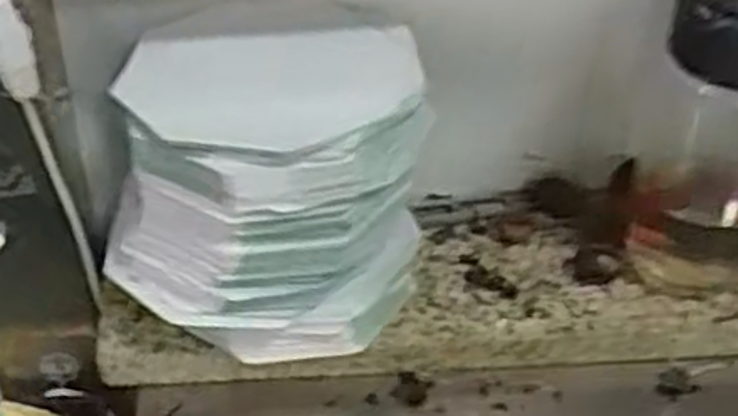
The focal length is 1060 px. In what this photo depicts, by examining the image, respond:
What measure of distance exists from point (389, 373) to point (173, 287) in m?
0.142

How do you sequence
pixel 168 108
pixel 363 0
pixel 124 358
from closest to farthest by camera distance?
1. pixel 168 108
2. pixel 124 358
3. pixel 363 0

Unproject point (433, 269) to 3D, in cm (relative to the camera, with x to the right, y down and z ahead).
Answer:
(4.0, 4.0, 69.1)

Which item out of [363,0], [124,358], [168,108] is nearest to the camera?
[168,108]

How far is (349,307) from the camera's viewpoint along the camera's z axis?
591mm

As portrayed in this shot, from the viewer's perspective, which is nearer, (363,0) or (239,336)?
(239,336)

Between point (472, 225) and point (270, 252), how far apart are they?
0.713 feet

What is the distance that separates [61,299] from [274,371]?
0.533 ft

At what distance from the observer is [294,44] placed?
24.67 inches

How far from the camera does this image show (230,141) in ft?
1.718

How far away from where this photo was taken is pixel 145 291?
596mm

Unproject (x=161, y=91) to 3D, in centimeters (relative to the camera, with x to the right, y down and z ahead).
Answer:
(-11.1, -6.2, 56.4)

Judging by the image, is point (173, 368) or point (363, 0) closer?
point (173, 368)

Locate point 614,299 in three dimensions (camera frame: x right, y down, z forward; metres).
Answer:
(0.150, 0.058, 0.681)

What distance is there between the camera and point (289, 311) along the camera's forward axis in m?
0.578

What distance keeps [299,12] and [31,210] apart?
20.9 cm

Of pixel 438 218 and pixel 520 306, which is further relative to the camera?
pixel 438 218

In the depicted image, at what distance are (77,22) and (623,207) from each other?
0.368 meters

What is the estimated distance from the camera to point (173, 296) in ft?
1.917

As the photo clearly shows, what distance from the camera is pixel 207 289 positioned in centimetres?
57.1

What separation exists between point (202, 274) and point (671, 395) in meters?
0.285

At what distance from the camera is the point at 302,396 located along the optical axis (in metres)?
0.633

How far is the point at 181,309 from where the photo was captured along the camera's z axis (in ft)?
1.914
